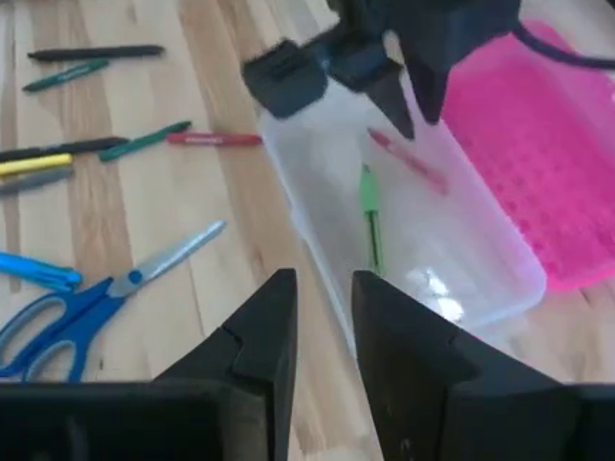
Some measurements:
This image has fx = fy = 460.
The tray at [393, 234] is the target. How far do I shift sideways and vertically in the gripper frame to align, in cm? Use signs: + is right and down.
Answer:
(7.4, 8.5)
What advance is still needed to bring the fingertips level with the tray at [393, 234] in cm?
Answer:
22.6
